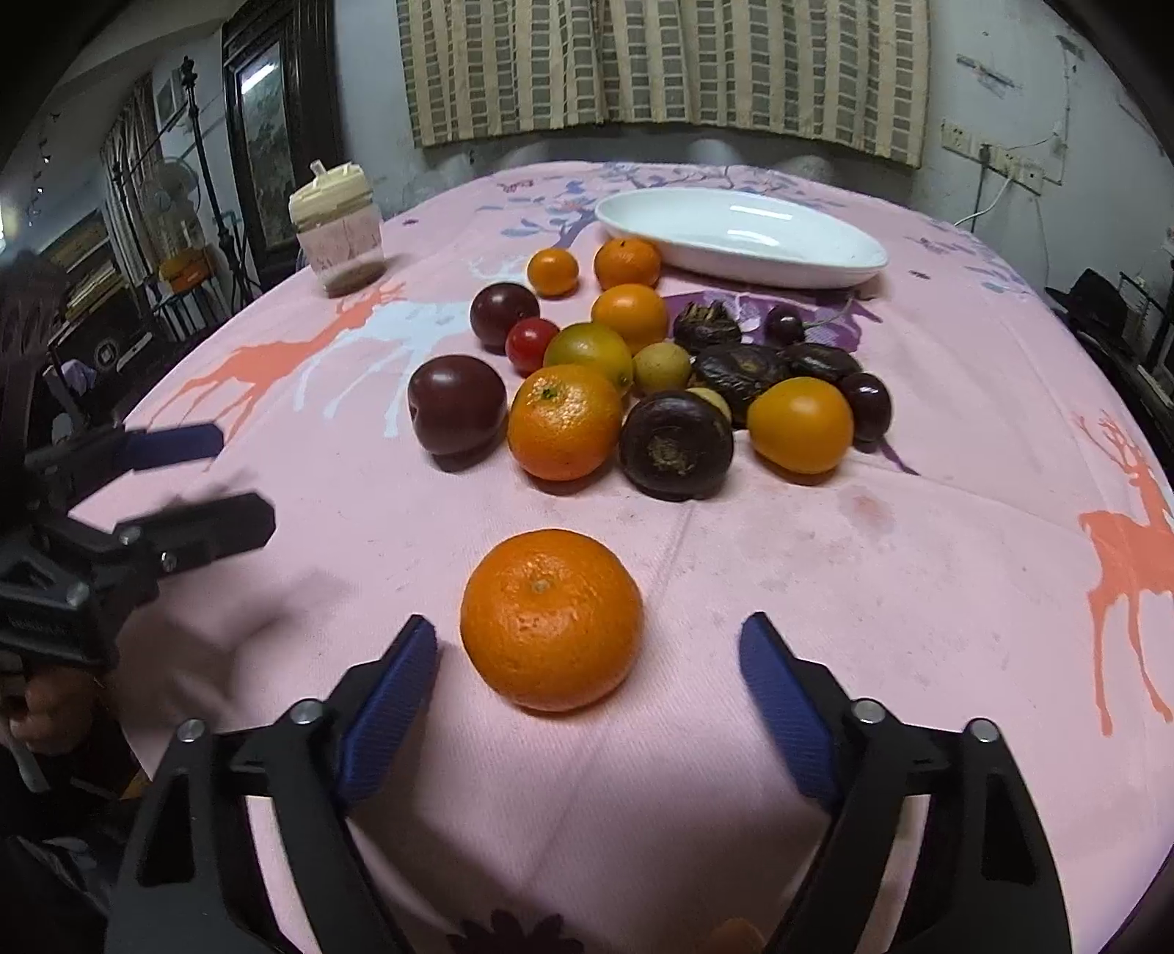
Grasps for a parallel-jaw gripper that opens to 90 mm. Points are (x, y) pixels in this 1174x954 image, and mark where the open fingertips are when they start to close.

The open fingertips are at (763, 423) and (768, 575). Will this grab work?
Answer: No

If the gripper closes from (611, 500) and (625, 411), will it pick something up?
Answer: Yes

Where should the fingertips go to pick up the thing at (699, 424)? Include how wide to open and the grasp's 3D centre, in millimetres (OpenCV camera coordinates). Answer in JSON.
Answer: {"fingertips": [[507, 408], [610, 521]], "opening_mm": 80, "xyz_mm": [-15, -16, 166]}

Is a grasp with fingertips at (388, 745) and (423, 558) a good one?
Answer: No

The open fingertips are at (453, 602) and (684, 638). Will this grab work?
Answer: Yes

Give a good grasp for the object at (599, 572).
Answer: [[435, 671], [674, 605]]

